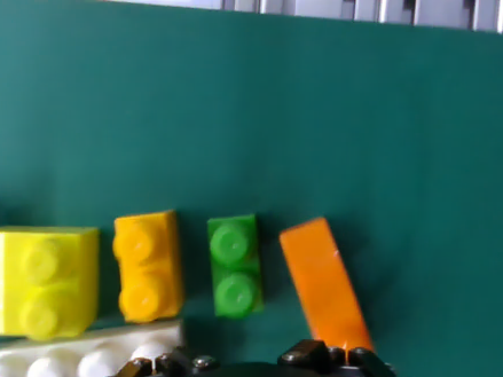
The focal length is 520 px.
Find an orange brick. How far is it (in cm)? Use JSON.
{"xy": [330, 304], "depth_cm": 32.2}
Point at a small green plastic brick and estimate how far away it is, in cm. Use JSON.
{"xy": [233, 230], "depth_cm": 31.9}
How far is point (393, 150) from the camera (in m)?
0.352
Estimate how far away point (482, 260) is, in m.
0.358
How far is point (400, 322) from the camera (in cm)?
36.1
